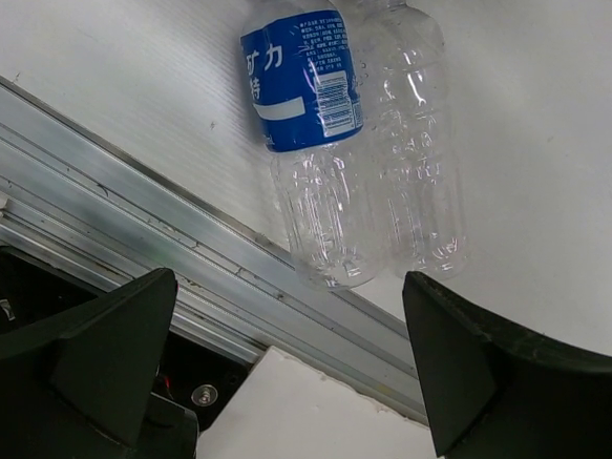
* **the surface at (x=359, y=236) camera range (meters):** 0.29
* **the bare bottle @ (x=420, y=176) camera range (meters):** 0.28
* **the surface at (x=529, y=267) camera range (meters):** 0.38
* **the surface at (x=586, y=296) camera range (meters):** 0.42
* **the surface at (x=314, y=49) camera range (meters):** 0.22
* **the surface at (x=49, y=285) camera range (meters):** 0.27
